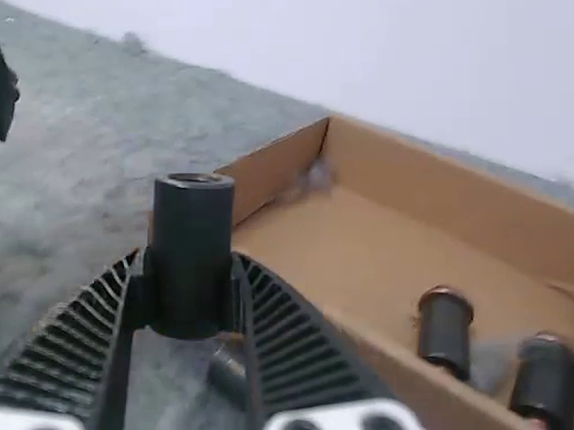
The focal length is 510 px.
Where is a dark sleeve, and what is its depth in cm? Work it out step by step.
Position in the image: (191, 225)
Endpoints: (149, 255), (230, 256)
Apparent size = sqrt((230 - 149)**2 + (256 - 255)**2) = 81 px
Actual size ~ 1.9 cm
Depth = focal length * actual size / apparent size = 510 * 1.9 / 81 = 12.0 cm
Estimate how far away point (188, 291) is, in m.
0.117
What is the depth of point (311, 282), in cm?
23.8
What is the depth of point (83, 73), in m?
0.453
